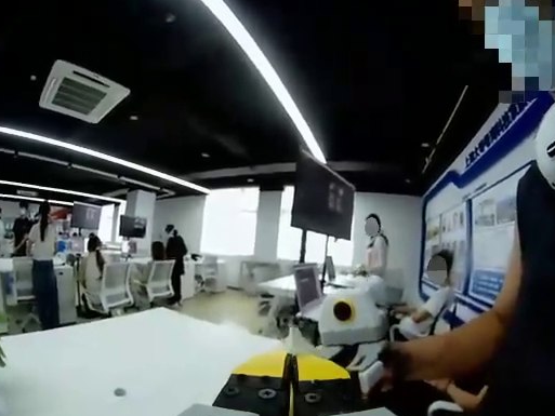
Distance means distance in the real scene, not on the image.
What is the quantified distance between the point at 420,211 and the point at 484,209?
2.644 meters

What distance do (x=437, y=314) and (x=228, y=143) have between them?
143.15 inches

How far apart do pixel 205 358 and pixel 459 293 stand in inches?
99.64

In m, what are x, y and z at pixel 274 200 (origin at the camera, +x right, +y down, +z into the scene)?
(-0.077, -0.179, 5.451)

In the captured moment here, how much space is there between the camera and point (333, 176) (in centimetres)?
120.7

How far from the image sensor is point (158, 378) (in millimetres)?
475

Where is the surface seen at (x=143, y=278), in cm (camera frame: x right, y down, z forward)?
(-180.1, 85.0, 255.8)

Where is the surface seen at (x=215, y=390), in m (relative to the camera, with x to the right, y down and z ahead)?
(-0.189, 0.505, 0.479)

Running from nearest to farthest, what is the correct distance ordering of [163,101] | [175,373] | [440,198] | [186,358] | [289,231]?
[175,373] < [186,358] < [163,101] < [440,198] < [289,231]

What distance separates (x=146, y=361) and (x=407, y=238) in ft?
14.851

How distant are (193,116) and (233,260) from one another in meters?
3.482

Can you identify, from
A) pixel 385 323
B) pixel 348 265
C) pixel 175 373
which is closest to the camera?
pixel 385 323

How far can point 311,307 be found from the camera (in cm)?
106.9

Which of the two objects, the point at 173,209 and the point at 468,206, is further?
the point at 173,209

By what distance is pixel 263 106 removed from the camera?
2639 millimetres

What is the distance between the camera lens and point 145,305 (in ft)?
8.411

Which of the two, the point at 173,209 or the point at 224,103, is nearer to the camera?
the point at 224,103

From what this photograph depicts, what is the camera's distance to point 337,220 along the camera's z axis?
1.219m

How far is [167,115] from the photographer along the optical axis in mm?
2641

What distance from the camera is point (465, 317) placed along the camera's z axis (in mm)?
1483

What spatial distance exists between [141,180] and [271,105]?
14.281ft

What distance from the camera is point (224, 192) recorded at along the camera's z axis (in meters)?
5.975

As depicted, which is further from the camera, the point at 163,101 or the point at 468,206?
the point at 163,101
